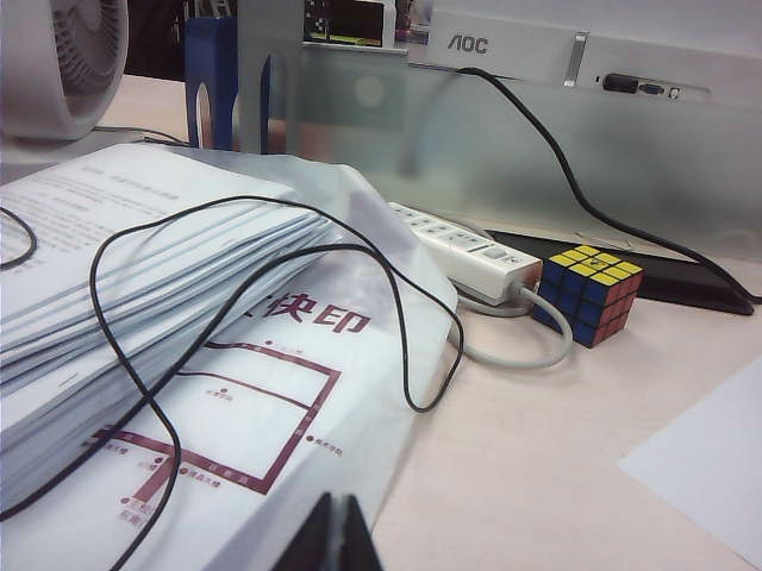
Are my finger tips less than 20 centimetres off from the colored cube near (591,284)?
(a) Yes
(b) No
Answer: b
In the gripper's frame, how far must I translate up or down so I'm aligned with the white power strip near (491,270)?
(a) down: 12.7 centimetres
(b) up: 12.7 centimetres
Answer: a
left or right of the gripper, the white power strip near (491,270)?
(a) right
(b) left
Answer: a
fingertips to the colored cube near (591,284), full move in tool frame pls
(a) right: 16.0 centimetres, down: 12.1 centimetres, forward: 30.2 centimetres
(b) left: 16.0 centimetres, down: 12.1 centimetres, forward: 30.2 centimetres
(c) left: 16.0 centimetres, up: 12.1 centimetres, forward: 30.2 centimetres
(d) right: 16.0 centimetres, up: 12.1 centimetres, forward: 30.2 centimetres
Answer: a
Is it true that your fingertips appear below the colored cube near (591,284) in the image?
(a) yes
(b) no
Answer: a
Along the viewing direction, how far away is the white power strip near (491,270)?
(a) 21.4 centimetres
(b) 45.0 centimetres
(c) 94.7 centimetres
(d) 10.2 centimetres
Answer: b
